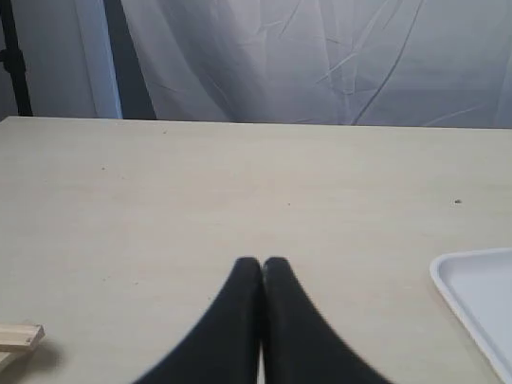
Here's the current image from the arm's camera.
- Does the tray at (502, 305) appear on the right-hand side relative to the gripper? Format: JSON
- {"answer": true}
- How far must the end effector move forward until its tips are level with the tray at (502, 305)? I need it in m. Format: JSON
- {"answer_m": 0.210}
